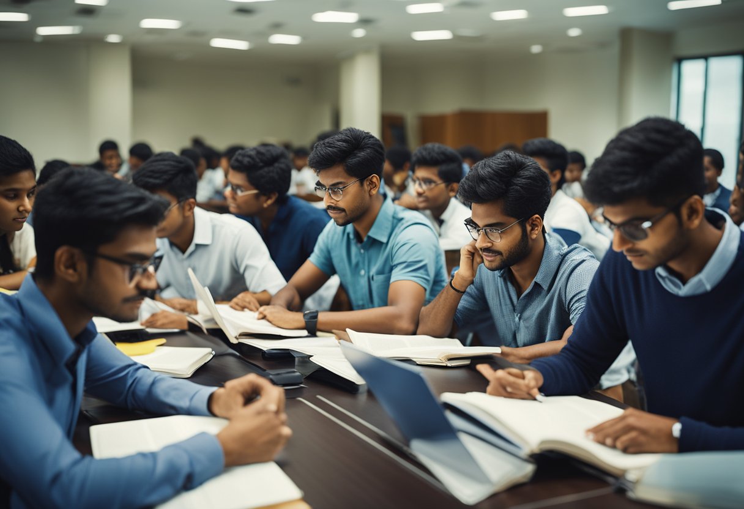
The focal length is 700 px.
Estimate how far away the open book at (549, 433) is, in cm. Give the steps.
Opposite edges: (440, 397), (661, 454)
Actual size ≈ 40.0 cm
Size in pixels = √((661 - 440)² + (454 - 397)²) = 228 px
Distance = focal length · actual size / size in pixels = 700 · 40.0 / 228 = 122.8 cm
